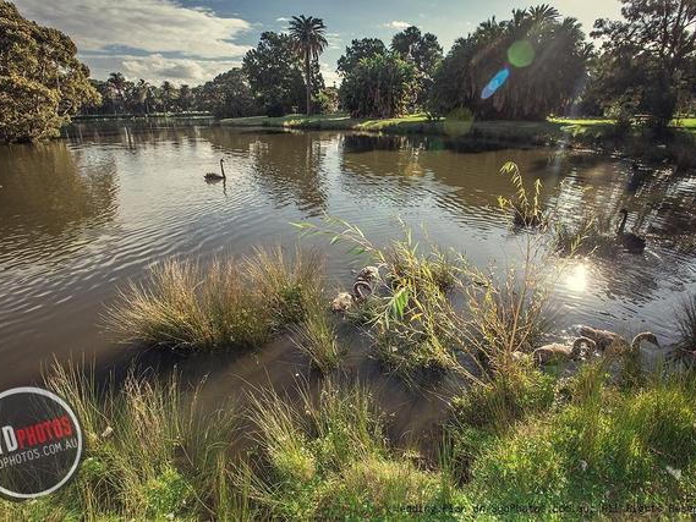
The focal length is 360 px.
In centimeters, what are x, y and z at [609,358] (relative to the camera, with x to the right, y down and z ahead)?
(348, 130, 486)

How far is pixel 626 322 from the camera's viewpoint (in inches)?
287

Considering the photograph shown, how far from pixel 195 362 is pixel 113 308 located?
2964 millimetres

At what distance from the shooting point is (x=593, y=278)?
30.0 feet

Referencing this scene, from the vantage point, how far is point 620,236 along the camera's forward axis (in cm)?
1154

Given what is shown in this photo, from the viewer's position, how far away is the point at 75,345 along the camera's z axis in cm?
630

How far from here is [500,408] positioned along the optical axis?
14.2 feet

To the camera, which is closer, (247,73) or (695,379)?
(695,379)

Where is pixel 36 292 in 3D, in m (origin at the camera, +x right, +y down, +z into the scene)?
(-7.06, 0.72, 7.94)

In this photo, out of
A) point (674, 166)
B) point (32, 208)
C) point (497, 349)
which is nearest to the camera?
point (497, 349)

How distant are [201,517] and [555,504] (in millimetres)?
3156

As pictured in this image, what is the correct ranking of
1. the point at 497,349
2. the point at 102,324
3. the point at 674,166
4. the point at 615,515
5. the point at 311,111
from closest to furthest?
the point at 615,515, the point at 497,349, the point at 102,324, the point at 674,166, the point at 311,111

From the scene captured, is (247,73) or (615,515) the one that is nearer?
(615,515)

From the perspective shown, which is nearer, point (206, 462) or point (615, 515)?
point (615, 515)

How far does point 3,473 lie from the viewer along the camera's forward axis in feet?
11.1

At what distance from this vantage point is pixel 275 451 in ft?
12.4

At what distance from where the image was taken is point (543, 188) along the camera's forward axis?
1860cm

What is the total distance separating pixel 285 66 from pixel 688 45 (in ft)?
210

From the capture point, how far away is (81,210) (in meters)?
14.3

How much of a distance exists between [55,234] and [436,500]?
13839 mm

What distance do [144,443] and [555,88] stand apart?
49.9 meters

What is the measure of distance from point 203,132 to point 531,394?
193ft

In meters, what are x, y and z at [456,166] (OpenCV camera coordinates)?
(7.26, -6.32, 24.22)
